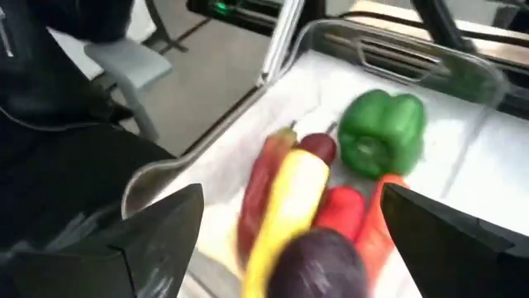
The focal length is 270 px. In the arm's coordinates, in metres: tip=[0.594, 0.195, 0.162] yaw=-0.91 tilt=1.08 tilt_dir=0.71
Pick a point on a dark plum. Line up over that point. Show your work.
Dark plum: at (318, 264)
Spot straight below the gripper: (293, 246)
Gap right in the image ≈ 0.013 m
Gap up in the image ≈ -0.011 m
Image right, in the arm's axes = (cos(yaw), sin(yaw)) = (cos(-0.91), sin(-0.91)) = (0.614, -0.790)
Image up, in the arm's axes = (-sin(yaw), cos(yaw)) = (0.790, 0.614)
Move = gap right × image right + gap up × image up = 0.013 × (0.614, -0.790) + (-0.011) × (0.790, 0.614) = (-0.001, -0.017) m
New position = tip + move = (0.594, 0.195) + (-0.001, -0.017) = (0.593, 0.178) m
Length of the move = √((-0.001)² + (-0.017)²) = 0.017 m
Lined up to begin with (within 0.02 m)? 0.017 < 0.02, so yes
